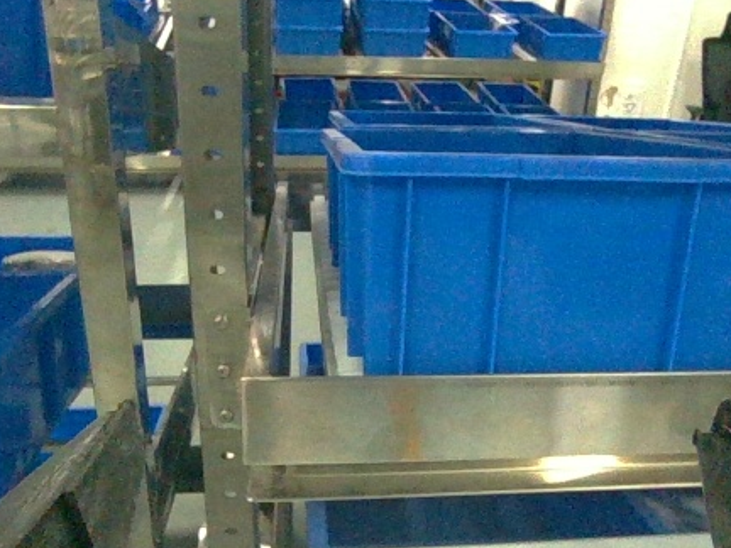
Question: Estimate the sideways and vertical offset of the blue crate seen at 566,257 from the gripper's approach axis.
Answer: right: 5.4 in; down: 6.2 in

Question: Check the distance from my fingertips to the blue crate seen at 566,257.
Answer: 15.8 in

